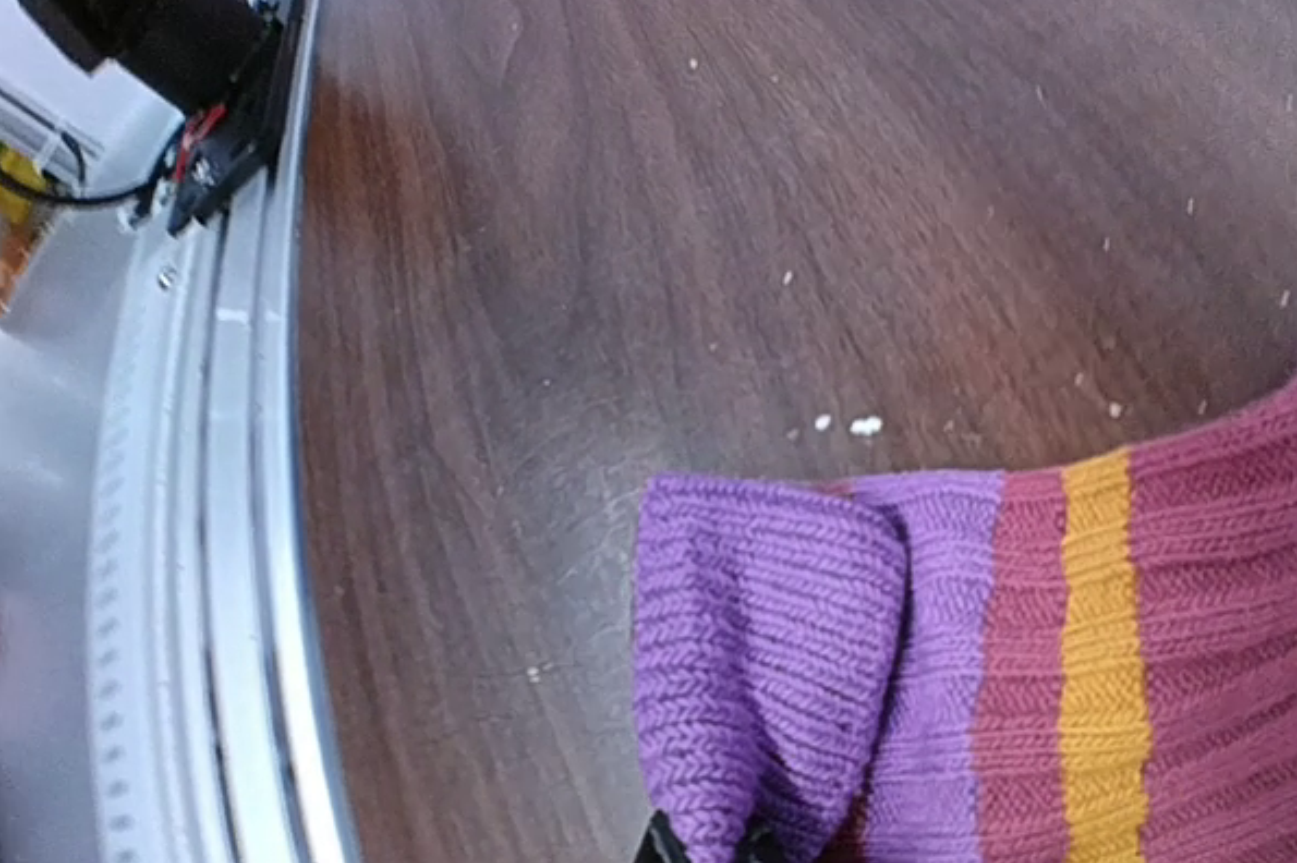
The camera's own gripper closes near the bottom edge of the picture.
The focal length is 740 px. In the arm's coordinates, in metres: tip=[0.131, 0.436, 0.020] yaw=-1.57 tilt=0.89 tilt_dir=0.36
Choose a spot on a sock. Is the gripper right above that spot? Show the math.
Sock: pixel (1051, 720)
Going straight down, the gripper lands at: (737, 841)
Gap right in the picture ≈ 0.046 m
Gap up in the picture ≈ 0.015 m
Picture right, in the arm's axes = (cos(yaw), sin(yaw)) = (cos(-1.57), sin(-1.57)) = (0.001, -1.000)
Picture up, in the arm's axes = (-sin(yaw), cos(yaw)) = (1.000, 0.001)
Move = gap right × picture right + gap up × picture up = 0.046 × (0.001, -1.000) + 0.015 × (1.000, 0.001) = (0.015, -0.046) m
Target = tip + move = (0.131, 0.436) + (0.015, -0.046) = (0.146, 0.390) m
Distance to move = √(0.015² + (-0.046)²) = 0.048 m
Lined up (within 0.02 m)? 0.048 ≥ 0.02, so no
